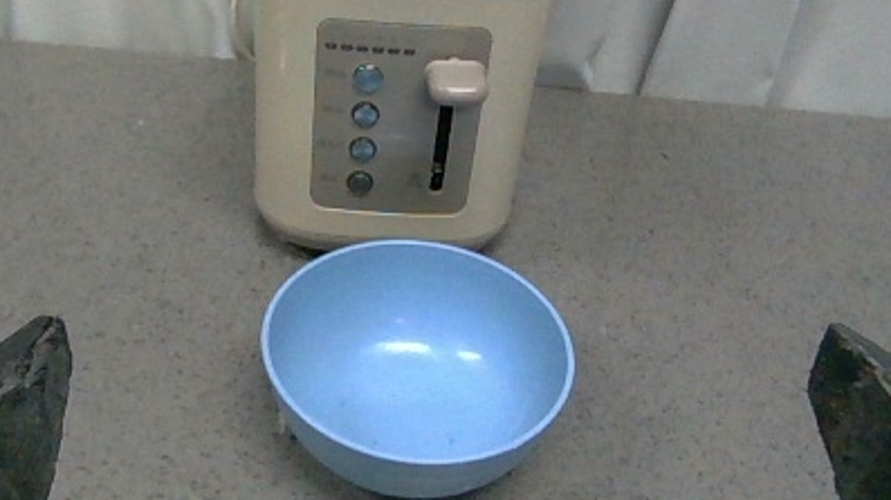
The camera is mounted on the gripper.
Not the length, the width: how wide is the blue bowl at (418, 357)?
Around 13.1 centimetres across.
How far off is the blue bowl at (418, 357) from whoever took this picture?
I'd estimate 44.8 centimetres.
